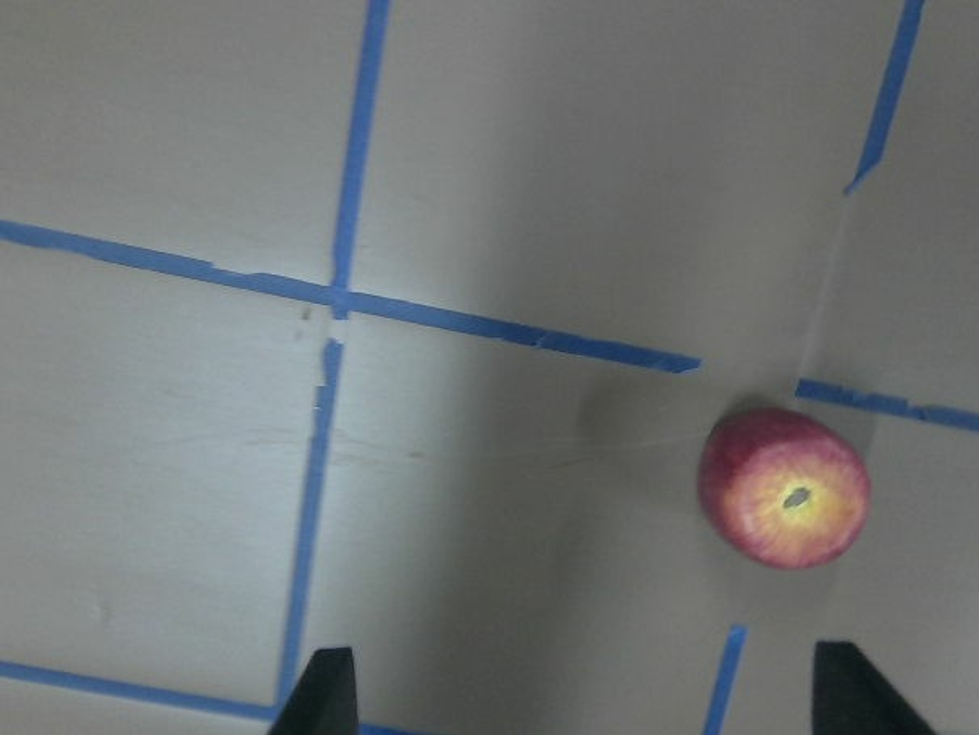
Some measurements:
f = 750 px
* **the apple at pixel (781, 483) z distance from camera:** 13 inches
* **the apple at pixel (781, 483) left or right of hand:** right
